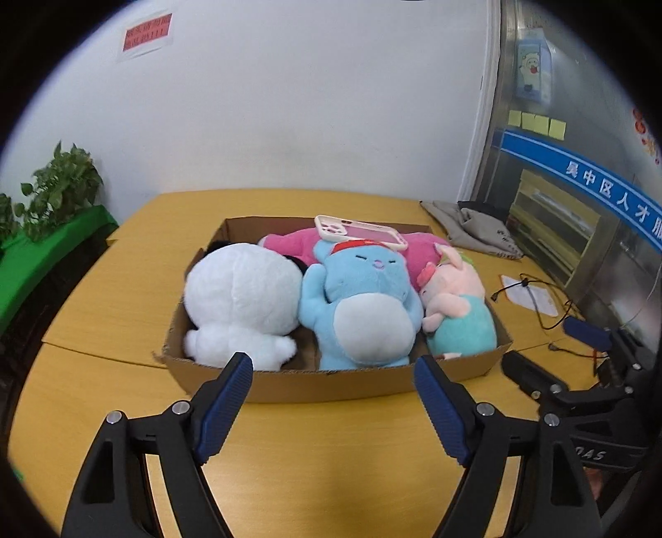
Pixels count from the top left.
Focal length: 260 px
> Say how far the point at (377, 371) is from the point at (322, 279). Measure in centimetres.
approx. 13.5 centimetres
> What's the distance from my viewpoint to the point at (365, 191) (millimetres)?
approx. 980 millimetres
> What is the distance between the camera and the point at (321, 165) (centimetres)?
approx. 89.4 centimetres
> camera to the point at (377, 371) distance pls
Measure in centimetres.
approx. 25.3 centimetres
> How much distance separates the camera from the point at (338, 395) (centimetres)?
approx. 28.3 centimetres
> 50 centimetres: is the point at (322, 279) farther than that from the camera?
no
